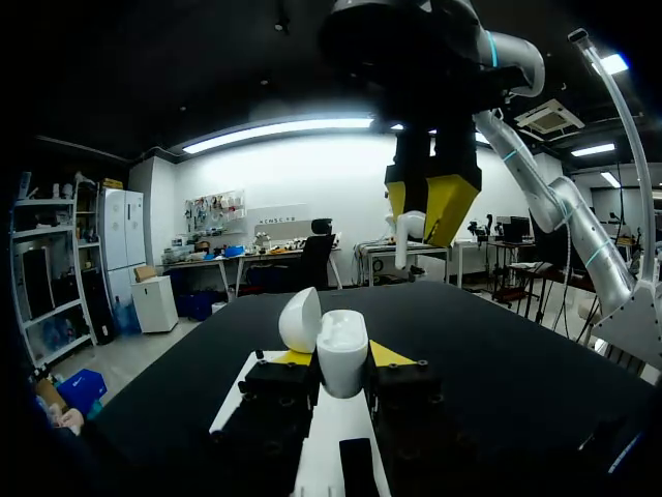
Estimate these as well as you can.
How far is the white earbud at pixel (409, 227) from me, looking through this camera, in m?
0.112 m
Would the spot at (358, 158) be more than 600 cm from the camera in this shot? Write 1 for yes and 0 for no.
0
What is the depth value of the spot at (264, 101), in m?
2.338 m
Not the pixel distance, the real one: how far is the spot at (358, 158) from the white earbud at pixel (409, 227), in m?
3.238 m
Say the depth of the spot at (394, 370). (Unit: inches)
3.0 in
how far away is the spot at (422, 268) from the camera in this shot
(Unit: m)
3.097 m
